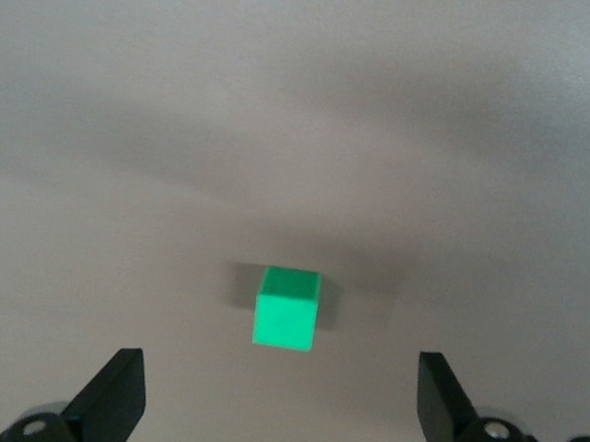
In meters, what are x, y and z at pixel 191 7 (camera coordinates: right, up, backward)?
(-0.053, 0.110, -0.236)

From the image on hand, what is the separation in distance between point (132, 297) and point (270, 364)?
0.105m

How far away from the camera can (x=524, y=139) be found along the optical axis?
0.795 ft

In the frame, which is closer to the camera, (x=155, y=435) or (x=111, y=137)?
(x=111, y=137)

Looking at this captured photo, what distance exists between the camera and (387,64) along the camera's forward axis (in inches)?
9.30

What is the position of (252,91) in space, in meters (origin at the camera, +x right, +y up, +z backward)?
(-0.023, 0.070, -0.252)

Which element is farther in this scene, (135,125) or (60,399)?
(60,399)

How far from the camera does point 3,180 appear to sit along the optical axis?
29.3 centimetres

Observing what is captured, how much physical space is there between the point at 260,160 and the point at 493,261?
151 mm

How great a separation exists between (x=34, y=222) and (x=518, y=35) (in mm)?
304

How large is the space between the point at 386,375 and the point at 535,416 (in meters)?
0.108

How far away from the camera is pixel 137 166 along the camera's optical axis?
27.9 cm

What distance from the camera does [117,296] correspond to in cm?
32.1

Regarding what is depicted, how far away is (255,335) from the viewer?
0.279m

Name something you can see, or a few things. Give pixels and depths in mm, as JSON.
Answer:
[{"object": "small green plastic cube", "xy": [287, 305], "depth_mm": 268}]

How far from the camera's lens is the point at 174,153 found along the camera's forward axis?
0.273 m

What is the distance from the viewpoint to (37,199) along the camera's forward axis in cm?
29.6

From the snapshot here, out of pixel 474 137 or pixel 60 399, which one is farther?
pixel 60 399
